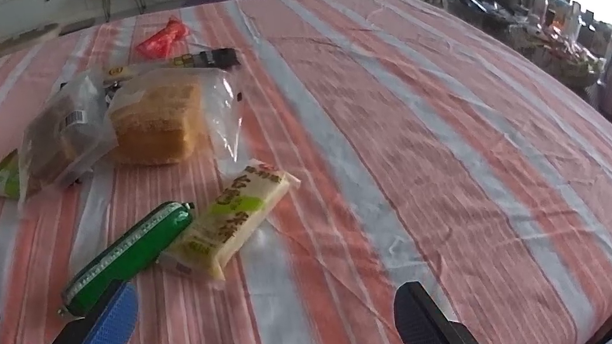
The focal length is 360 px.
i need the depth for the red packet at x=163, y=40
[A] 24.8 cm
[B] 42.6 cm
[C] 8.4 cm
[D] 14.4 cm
B

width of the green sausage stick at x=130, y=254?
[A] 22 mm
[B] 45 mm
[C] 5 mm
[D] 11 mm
A

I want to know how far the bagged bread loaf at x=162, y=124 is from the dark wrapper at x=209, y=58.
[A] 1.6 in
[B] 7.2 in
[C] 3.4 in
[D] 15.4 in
B

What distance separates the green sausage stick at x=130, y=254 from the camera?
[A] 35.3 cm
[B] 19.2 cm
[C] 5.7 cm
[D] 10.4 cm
B

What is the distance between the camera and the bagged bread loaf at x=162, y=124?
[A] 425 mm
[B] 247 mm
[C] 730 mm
B

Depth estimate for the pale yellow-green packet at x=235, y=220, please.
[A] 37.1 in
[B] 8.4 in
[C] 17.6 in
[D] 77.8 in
B

